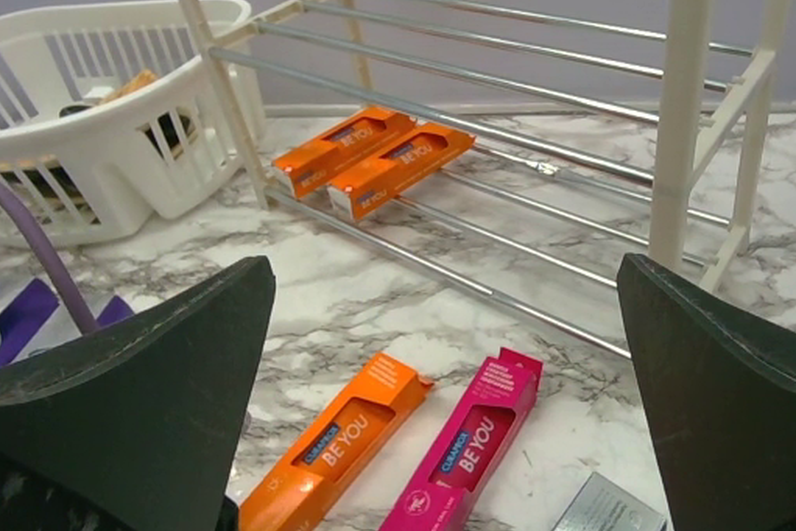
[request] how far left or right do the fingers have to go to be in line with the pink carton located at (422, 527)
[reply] 2.0 cm left.
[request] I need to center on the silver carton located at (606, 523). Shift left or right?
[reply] Right.
